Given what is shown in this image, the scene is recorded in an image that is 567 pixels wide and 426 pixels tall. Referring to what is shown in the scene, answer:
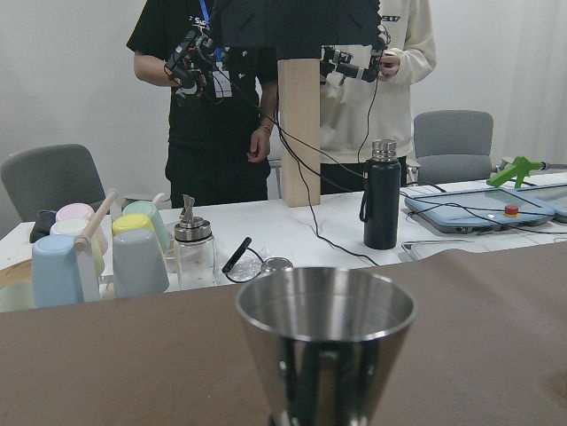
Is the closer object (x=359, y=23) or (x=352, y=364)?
(x=352, y=364)

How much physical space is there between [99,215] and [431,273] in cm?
47.6

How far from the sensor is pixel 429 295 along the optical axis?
50.0 cm

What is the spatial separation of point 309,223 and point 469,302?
1.914ft

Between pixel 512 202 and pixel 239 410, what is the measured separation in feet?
3.143

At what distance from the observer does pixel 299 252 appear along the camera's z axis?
2.876 ft

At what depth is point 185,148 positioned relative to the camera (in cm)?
147.0

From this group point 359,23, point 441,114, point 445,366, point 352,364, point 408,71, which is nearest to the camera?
point 352,364

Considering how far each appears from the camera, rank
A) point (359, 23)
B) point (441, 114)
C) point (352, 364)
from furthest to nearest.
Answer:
point (441, 114) > point (359, 23) > point (352, 364)

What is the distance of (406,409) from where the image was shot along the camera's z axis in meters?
0.336

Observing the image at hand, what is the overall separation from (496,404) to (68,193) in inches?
61.16

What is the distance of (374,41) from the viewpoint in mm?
1066

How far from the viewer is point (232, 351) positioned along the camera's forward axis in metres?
0.413

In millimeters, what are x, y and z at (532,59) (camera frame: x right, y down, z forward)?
(1543, -968, 2542)

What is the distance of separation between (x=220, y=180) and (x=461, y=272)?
1.079 m

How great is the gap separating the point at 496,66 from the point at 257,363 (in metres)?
2.959

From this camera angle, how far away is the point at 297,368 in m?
0.177

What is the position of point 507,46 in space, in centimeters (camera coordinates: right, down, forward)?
(140.8, -106.4, 258.9)

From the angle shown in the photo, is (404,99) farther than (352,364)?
Yes

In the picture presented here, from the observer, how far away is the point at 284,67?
1.049 metres

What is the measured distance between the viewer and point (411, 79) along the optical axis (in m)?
1.349

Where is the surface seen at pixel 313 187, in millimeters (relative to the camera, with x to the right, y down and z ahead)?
(82, -77, 1149)

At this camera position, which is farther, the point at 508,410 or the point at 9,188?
the point at 9,188
